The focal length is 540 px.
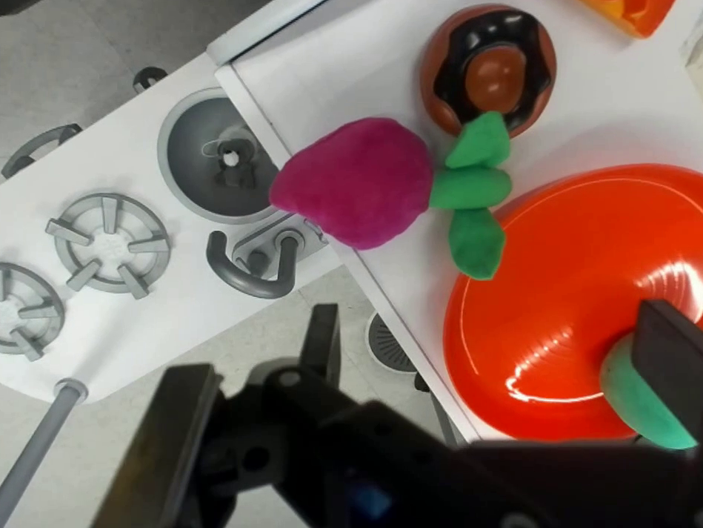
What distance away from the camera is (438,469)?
8.1 cm

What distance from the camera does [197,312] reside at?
2.427ft

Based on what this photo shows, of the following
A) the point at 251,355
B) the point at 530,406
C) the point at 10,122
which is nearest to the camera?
the point at 530,406

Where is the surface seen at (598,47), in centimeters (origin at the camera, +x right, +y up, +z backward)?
(11.6, 10.2, -24.8)

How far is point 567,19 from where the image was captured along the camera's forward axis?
0.242 m

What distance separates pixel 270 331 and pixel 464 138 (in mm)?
1108

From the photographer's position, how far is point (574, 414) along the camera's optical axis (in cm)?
33.7

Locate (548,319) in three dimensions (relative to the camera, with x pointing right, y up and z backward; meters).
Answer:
(0.115, -0.032, -0.310)

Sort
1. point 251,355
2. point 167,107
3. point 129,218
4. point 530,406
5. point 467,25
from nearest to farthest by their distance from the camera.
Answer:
1. point 467,25
2. point 530,406
3. point 167,107
4. point 129,218
5. point 251,355

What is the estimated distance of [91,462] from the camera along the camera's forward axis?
1.439m

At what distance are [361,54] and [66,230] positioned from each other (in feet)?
1.773

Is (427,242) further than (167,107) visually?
No

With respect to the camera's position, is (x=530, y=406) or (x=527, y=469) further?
(x=530, y=406)

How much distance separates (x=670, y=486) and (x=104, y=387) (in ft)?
2.688

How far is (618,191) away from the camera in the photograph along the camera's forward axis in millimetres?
275

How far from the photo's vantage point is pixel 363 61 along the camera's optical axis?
25.1 centimetres

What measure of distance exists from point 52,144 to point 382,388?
0.939 metres

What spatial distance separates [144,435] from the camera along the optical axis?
0.099 metres

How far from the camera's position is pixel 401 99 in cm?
25.8

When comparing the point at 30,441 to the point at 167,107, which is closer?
the point at 167,107

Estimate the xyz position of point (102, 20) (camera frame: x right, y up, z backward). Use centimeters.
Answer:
(-43.8, 43.1, -99.6)

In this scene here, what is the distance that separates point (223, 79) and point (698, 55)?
0.737 feet

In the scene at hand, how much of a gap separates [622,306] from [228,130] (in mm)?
522
